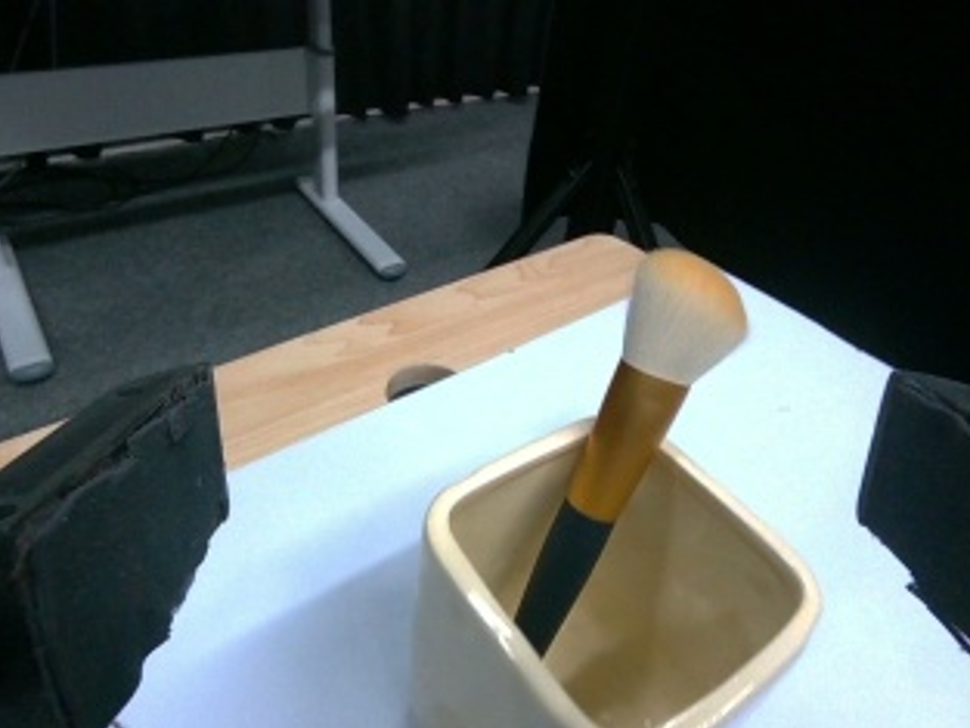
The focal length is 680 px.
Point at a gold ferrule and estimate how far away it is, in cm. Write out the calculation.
Location: (643, 401)
Opposite edges: (592, 518), (652, 379)
Apparent size = √((652 − 592)² + (518 − 379)²) = 151 px
True size ≈ 4.4 cm
Depth = focal length × true size ÷ apparent size = 680 × 4.4 ÷ 151 = 19.8 cm
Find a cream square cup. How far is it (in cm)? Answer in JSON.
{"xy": [692, 618], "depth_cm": 21.2}
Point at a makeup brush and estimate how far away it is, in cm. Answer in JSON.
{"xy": [683, 314], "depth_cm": 17.4}
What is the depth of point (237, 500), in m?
0.304
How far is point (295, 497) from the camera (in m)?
0.309
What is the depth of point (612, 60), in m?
1.302
